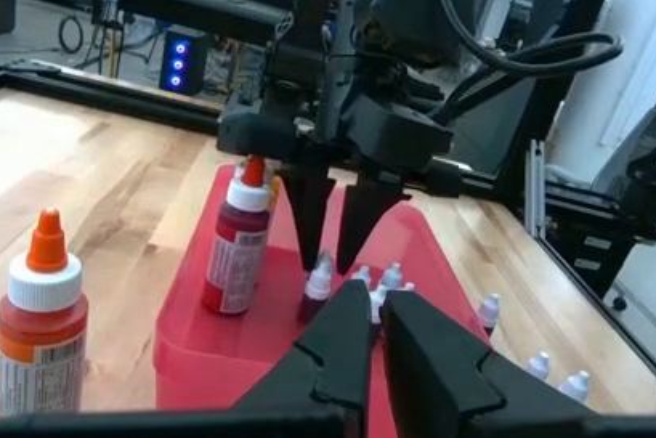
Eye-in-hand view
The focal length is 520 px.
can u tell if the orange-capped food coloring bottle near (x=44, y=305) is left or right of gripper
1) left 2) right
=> 1
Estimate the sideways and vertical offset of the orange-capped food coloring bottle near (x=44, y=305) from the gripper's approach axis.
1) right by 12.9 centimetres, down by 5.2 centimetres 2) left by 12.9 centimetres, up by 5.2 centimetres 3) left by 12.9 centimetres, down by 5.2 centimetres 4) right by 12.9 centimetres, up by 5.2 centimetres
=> 3
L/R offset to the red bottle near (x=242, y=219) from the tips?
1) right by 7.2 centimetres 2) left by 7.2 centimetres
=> 2
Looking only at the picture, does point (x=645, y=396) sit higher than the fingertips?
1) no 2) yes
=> 1
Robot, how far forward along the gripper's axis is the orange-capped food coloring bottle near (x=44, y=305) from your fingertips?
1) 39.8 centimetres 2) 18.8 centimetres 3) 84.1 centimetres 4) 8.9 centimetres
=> 4
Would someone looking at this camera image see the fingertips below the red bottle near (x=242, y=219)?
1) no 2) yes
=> 2
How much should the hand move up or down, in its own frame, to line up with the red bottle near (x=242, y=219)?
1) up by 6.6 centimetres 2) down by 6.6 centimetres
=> 2
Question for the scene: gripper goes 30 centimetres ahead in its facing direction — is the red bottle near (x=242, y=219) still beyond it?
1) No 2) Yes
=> 1
